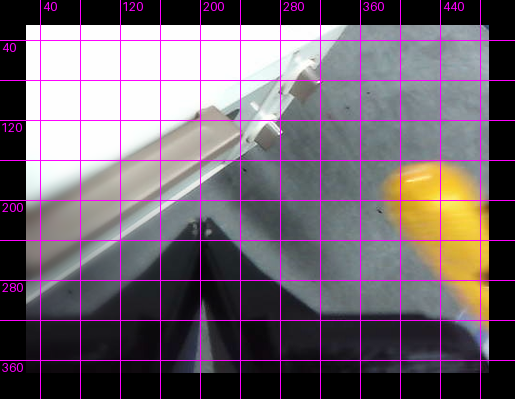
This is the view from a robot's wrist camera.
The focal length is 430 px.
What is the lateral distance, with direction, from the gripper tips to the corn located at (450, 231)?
Probably 13.1 cm right.
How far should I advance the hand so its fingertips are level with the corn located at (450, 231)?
About 9.4 cm.
